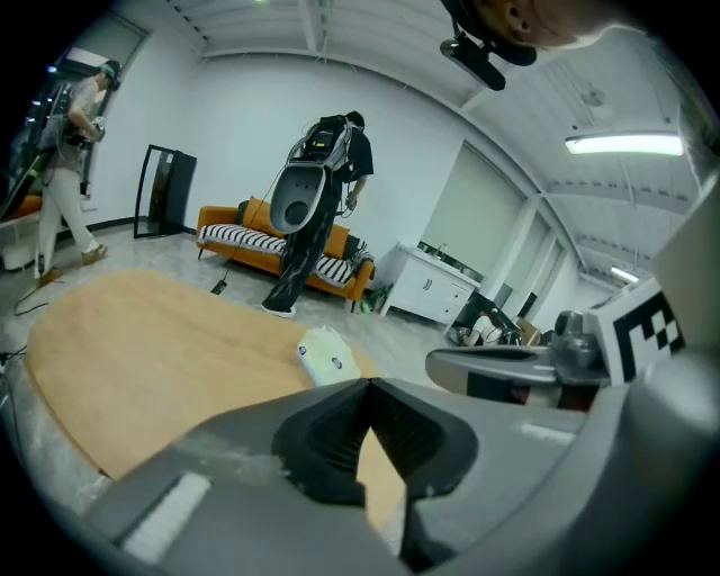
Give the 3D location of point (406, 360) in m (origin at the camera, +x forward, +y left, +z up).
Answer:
(1.305, -0.341, -0.568)

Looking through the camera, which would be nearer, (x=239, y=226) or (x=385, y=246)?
(x=239, y=226)

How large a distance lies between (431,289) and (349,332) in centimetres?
100.4

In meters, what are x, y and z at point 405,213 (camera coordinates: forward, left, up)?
(1.893, -0.486, 0.930)

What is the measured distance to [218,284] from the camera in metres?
1.123

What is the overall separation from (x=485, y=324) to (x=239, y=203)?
302.9cm

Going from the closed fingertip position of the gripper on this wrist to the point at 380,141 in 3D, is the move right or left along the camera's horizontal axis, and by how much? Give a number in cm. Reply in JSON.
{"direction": "right", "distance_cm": 17.4}

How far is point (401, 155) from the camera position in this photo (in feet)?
5.377

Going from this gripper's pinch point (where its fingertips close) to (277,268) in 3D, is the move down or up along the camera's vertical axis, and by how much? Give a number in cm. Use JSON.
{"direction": "up", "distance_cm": 24.5}

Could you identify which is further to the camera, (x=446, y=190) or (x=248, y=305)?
(x=446, y=190)

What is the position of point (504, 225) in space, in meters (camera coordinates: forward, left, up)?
(2.134, -2.201, 1.033)

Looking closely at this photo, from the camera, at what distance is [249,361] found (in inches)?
12.22

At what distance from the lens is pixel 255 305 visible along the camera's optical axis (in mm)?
1123

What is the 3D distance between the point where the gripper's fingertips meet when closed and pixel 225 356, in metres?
0.368

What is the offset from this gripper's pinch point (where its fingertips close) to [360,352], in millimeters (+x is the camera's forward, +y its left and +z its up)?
(386, 21, -134)

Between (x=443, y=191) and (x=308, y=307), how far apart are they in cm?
212.8

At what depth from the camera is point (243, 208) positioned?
5.152 ft

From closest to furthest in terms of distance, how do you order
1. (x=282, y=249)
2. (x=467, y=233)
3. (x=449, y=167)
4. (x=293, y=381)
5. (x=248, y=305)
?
(x=293, y=381) < (x=248, y=305) < (x=282, y=249) < (x=449, y=167) < (x=467, y=233)

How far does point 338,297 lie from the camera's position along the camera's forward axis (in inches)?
70.13

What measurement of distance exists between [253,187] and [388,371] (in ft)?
7.765

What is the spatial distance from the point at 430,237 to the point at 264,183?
216.6cm

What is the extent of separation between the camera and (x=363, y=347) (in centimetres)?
125.5

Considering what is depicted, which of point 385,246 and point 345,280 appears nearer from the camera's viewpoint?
point 345,280

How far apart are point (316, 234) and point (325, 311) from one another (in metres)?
0.684

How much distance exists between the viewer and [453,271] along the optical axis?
5.487 ft

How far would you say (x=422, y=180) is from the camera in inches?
69.33

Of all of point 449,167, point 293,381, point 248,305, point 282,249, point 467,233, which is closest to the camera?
point 293,381
